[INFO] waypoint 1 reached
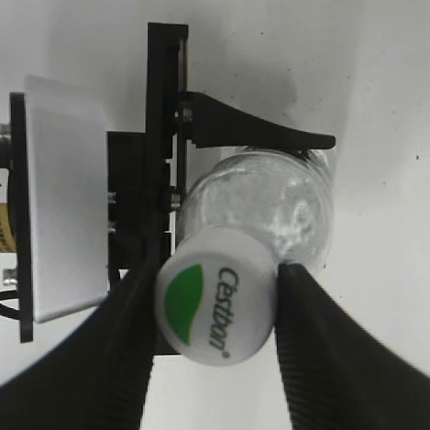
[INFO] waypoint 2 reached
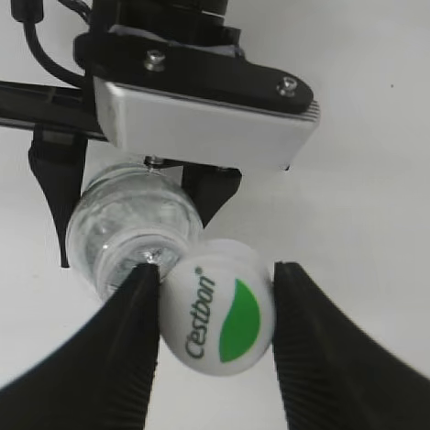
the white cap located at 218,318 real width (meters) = 0.028
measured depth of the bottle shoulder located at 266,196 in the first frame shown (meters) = 0.168
